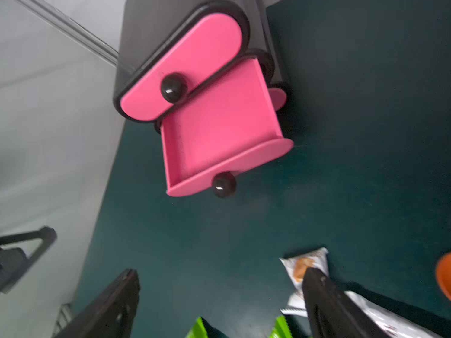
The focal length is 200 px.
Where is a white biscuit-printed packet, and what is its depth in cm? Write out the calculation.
Pixel: (314, 259)
Endpoints: (289, 275), (326, 255)
Size in the image = sqrt((326 - 289)^2 + (275 - 255)^2) = 42 px
Actual size: about 4.9 cm
Distance = focal length * actual size / size in the image = 200 * 4.9 / 42 = 23.3 cm
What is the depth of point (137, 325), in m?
0.38
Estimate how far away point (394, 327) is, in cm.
17.6
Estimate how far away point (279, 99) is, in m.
0.28
